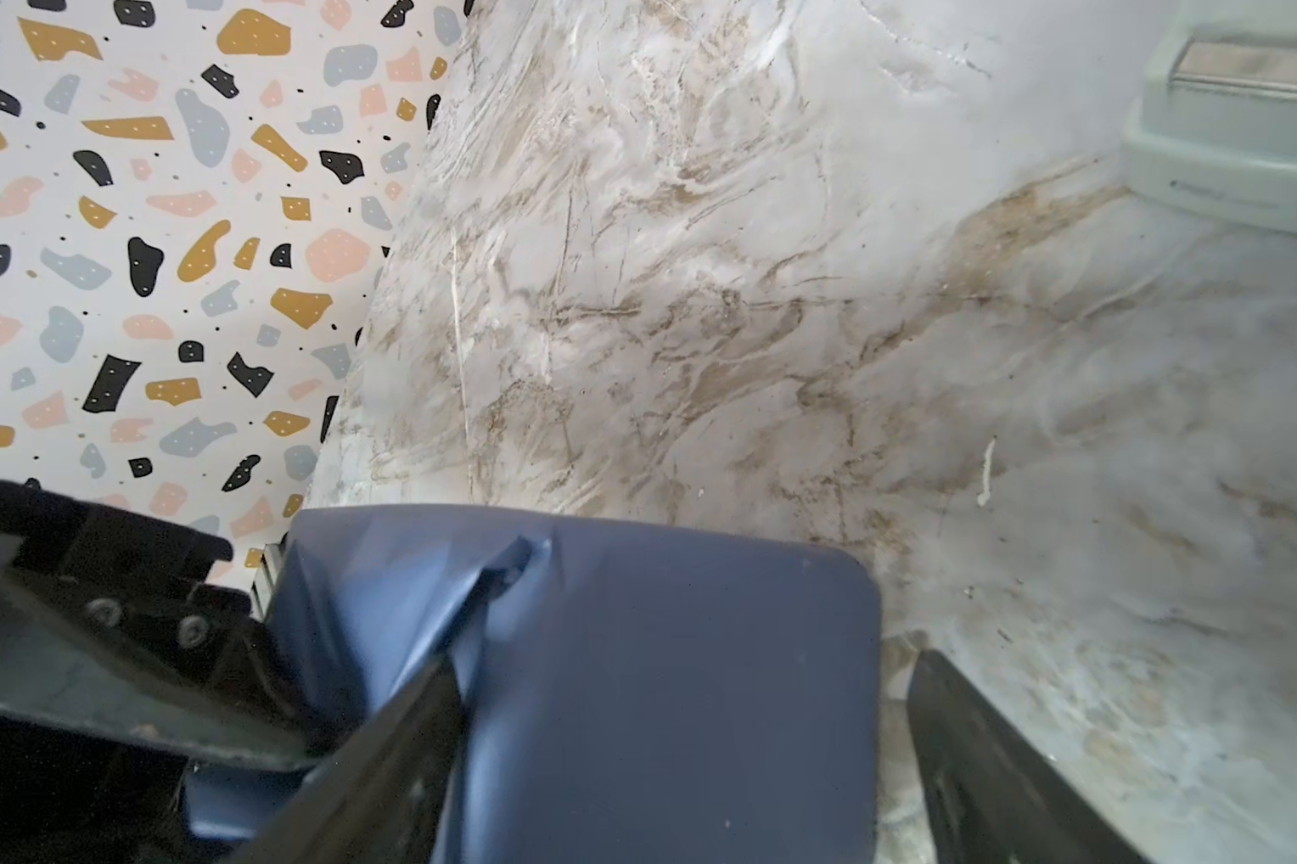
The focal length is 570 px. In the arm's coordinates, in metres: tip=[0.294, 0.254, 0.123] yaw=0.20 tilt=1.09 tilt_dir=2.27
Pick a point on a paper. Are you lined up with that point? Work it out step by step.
Paper: pixel (658, 715)
Going straight down, the gripper lands at: (926, 658)
Gap right in the image ≈ -0.013 m
Gap up in the image ≈ -0.007 m
Image right, in the arm's axes = (cos(yaw), sin(yaw)) = (cos(0.20), sin(0.20)) = (0.980, 0.199)
Image up, in the arm's axes = (-sin(yaw), cos(yaw)) = (-0.199, 0.980)
Move = gap right × image right + gap up × image up = -0.013 × (0.980, 0.199) + (-0.007) × (-0.199, 0.980) = (-0.011, -0.009) m
Goal = tip + move = (0.294, 0.254) + (-0.011, -0.009) = (0.283, 0.245) m
Distance to move = √((-0.011)² + (-0.009)²) = 0.014 m
Lined up (within 0.02 m)? 0.014 < 0.02, so yes
